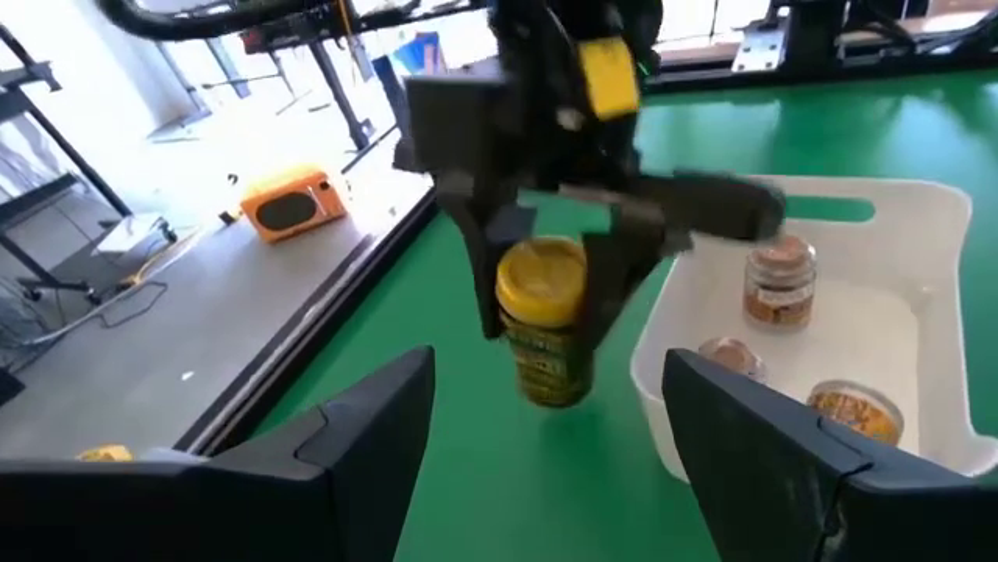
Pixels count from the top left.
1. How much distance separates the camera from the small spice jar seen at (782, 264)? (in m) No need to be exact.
Depth: 0.30 m.
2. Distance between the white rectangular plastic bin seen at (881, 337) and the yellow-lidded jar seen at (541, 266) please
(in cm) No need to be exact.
I get 23 cm.
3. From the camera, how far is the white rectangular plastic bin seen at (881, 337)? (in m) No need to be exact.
About 0.31 m from the camera.
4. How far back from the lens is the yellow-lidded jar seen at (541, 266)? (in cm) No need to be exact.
Approximately 24 cm.
